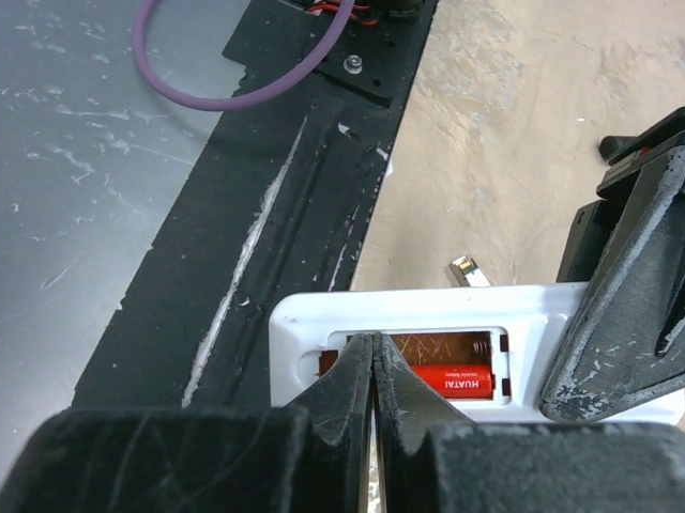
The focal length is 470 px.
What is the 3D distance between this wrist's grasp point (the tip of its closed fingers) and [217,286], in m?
0.134

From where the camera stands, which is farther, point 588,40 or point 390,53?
point 588,40

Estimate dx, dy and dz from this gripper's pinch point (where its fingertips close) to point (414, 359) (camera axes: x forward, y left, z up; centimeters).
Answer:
(0.1, -1.4, -0.5)

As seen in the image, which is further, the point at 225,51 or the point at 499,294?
the point at 225,51

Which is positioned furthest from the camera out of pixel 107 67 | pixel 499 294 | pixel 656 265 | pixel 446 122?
pixel 446 122

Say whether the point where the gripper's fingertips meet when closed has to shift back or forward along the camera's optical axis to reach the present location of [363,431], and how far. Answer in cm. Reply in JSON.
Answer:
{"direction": "back", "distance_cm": 7.8}

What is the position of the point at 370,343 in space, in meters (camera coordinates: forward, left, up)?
(0.128, -0.008, -0.024)

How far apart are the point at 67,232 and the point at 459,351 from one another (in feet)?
0.691

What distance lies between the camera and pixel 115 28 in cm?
29.9

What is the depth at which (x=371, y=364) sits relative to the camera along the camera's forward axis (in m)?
0.110

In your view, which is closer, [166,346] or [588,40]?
[166,346]

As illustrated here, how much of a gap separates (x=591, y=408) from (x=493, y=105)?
0.924 ft

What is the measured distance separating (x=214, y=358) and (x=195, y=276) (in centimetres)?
4.5

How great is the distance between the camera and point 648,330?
12.3 cm

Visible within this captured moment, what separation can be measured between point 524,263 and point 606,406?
0.633 ft

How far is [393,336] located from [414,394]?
0.196 ft

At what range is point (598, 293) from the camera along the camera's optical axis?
0.406 ft

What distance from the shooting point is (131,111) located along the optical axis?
28.2 centimetres

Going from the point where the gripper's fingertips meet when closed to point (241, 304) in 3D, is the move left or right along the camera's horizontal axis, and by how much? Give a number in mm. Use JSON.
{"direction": "left", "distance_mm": 64}

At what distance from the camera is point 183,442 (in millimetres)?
33

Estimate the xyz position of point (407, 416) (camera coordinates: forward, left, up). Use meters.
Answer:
(0.078, -0.011, -0.027)

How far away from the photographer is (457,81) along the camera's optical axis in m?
0.352

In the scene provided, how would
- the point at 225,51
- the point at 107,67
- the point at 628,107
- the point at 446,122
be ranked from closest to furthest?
the point at 107,67, the point at 225,51, the point at 446,122, the point at 628,107

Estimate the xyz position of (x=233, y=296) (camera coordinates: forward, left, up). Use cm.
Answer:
(25.7, 5.8, -2.2)

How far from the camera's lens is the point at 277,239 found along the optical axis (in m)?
0.275

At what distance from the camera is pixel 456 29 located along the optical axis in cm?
37.2

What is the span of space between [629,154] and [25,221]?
27.6cm
